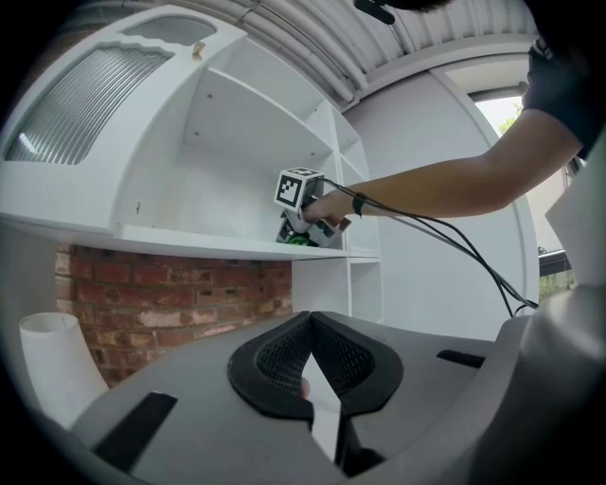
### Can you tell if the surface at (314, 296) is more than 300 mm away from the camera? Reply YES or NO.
YES.

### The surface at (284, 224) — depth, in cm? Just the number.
30.9

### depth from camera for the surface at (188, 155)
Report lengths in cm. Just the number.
30.2

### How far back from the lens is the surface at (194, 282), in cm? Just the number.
34.7

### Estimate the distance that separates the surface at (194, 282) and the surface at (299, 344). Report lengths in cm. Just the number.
41.7

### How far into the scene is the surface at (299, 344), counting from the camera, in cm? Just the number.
8.8

